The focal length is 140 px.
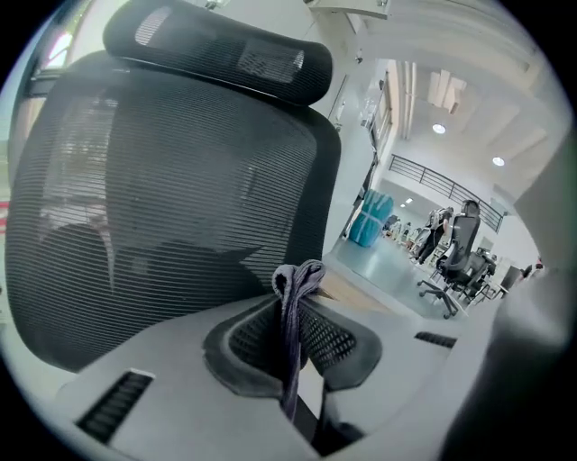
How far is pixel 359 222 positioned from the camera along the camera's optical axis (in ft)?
7.13

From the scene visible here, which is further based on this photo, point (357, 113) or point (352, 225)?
point (352, 225)

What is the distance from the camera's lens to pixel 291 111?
0.18 meters

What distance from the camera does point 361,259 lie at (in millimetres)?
1594

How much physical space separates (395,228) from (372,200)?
15.349ft

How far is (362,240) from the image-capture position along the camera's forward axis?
7.150ft

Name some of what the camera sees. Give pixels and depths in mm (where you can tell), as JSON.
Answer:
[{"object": "headrest", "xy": [217, 45]}, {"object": "small grey-purple cloth", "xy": [297, 279], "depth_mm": 103}, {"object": "mesh backrest", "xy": [163, 199]}]

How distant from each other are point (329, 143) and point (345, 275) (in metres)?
1.25

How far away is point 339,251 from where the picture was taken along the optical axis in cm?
157.9

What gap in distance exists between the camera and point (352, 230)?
225.7 cm

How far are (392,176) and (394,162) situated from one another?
0.66 meters

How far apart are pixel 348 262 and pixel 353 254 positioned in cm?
38.9

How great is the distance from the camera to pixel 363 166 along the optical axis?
990 mm

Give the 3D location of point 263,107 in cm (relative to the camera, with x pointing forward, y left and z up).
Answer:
(16.5, 3.6, 18.2)

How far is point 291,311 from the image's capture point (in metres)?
0.10

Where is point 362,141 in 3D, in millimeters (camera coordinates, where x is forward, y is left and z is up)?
(768, -506, 585)

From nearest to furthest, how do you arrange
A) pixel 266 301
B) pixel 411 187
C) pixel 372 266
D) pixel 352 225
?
pixel 266 301
pixel 372 266
pixel 352 225
pixel 411 187

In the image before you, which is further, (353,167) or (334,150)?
(353,167)
